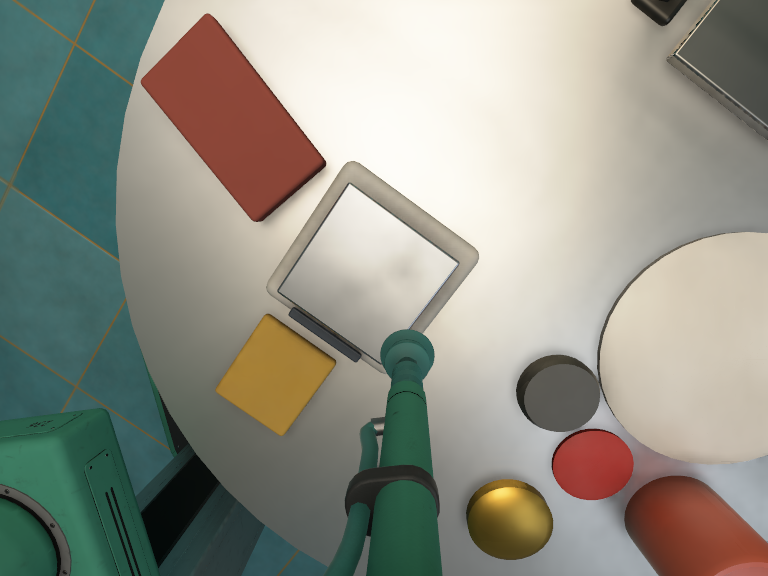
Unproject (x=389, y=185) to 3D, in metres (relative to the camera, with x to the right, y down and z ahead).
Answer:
(0.006, -0.104, 0.379)

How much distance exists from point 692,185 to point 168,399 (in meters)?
0.632

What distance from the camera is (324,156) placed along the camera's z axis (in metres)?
0.397

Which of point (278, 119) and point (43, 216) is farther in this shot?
point (43, 216)

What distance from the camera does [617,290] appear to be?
0.401 meters

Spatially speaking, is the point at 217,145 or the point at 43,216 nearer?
the point at 217,145

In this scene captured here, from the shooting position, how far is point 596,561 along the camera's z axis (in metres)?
0.463

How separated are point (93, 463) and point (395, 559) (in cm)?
52.0

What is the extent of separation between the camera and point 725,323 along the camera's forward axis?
1.256 ft

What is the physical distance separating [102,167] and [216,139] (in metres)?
1.103

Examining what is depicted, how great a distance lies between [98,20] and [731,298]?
5.278ft

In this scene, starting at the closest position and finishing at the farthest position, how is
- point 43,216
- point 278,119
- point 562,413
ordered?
point 278,119
point 562,413
point 43,216

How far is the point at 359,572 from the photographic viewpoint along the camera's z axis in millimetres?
491

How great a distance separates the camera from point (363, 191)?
0.350 metres

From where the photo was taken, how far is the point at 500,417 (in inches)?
17.21

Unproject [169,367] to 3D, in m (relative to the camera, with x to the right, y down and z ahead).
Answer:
(-0.262, 0.097, 0.457)

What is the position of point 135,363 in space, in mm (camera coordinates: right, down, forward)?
(-865, 263, 1303)

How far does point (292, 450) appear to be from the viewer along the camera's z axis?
0.465 metres

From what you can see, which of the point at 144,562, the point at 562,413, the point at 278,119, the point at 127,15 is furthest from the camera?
the point at 127,15

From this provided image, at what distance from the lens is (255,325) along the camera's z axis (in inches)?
17.26

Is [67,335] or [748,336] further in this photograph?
[67,335]

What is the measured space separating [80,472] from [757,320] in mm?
747

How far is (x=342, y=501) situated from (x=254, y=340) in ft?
0.771
